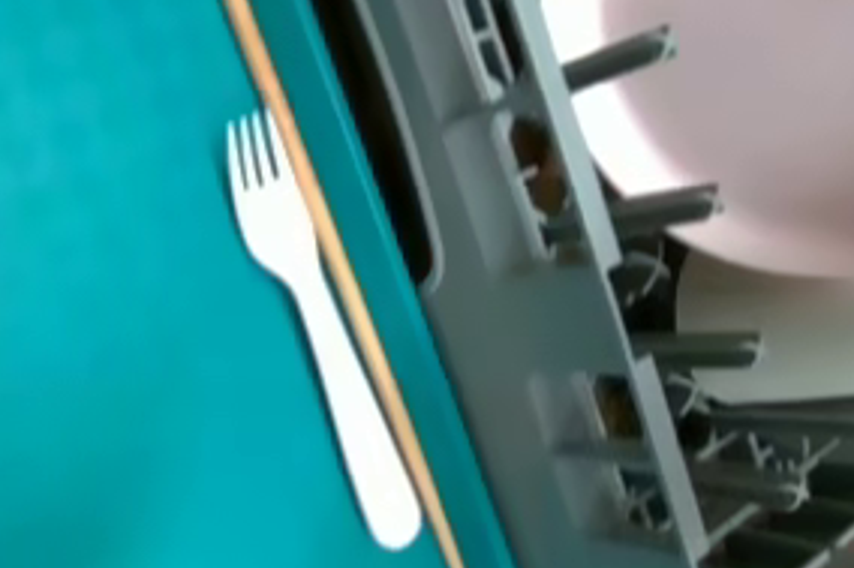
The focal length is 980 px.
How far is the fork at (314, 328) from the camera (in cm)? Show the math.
Physical size ≈ 16.0 cm
Endpoints: (235, 120), (398, 547)
Size in pixels = √((398 - 235)² + (547 - 120)²) = 457 px
Depth = focal length × physical size / size in pixels = 980 × 16.0 / 457 = 34.3 cm
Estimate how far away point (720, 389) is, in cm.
38.7
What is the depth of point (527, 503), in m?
0.355
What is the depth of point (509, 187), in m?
0.306
